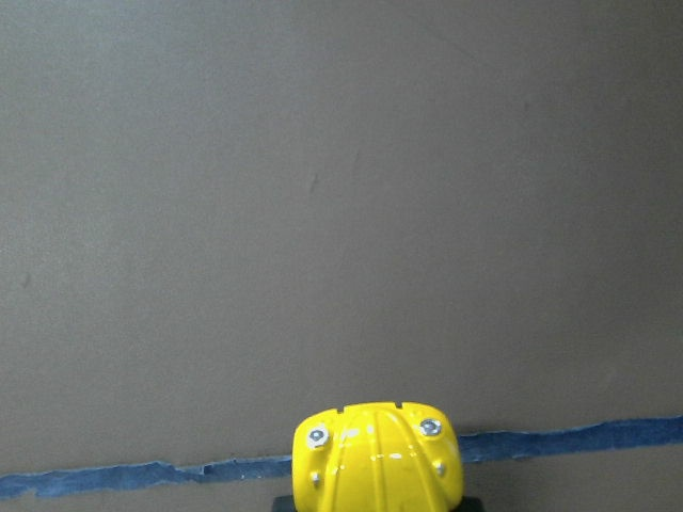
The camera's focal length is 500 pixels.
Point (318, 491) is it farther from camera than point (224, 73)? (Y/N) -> N
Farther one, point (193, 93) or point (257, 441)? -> point (193, 93)
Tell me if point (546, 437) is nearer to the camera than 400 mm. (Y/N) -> Y
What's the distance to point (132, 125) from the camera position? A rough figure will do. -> 218 mm
